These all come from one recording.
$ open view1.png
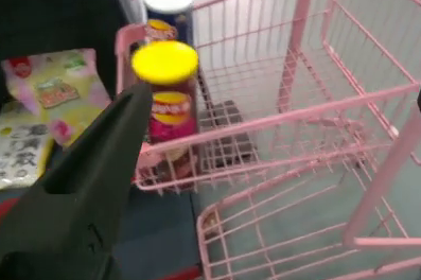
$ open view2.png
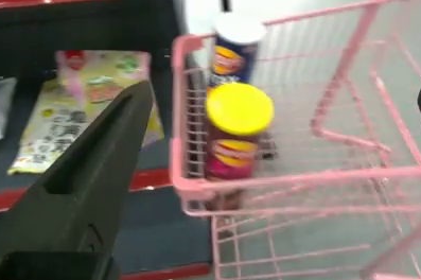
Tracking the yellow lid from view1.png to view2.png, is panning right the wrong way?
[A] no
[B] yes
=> A
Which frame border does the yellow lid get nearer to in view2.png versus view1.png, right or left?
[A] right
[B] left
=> A
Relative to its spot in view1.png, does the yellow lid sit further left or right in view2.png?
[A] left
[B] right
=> B
